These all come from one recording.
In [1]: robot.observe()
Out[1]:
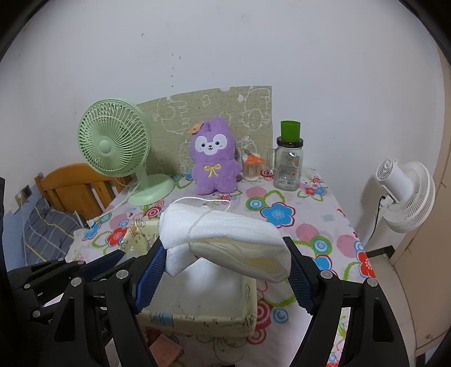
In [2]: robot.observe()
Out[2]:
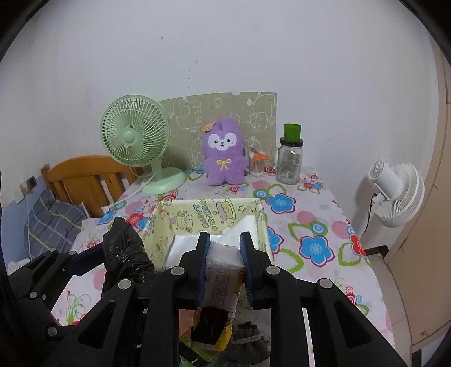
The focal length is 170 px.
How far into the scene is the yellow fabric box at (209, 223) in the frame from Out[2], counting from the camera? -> 13 inches
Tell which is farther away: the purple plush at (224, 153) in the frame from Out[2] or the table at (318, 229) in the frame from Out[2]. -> the purple plush
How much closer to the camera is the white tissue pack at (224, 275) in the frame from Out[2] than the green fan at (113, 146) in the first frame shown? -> 10 inches
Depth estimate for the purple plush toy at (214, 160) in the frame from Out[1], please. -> 18 inches
